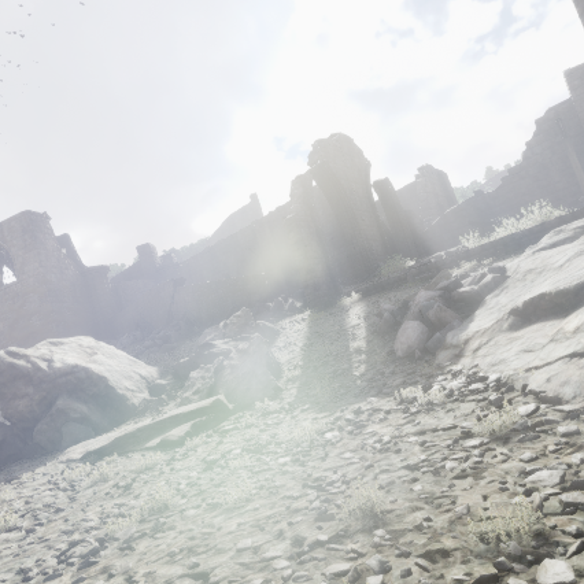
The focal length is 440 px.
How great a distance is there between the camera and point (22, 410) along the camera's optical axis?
12203 mm

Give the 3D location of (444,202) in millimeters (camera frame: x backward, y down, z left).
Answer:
(-33346, -6604, -11198)

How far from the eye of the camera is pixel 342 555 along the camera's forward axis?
282 cm

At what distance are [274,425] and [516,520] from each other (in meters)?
5.33

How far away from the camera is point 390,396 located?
6680 millimetres

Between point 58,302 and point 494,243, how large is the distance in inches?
1049

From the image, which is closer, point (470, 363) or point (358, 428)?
point (358, 428)

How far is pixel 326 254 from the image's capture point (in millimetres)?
17727

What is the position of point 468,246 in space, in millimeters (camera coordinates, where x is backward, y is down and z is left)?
(-14984, -1507, -5802)

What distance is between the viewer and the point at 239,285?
2085cm

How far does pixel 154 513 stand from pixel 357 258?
661 inches

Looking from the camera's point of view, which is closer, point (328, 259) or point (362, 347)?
point (362, 347)

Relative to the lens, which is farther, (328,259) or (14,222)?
(14,222)

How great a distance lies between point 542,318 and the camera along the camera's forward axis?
6398mm

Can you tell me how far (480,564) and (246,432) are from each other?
5.33m

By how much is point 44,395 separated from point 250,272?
21.8 meters

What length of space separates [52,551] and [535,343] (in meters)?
6.09

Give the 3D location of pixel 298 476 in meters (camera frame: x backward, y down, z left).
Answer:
(-4.60, 1.95, -0.05)

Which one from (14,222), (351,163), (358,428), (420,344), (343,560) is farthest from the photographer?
(14,222)

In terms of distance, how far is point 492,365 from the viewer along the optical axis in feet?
19.7

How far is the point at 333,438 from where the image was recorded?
5585 millimetres

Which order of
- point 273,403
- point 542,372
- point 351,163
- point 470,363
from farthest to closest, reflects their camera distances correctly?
point 351,163 → point 273,403 → point 470,363 → point 542,372

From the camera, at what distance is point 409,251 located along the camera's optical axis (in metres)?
25.3
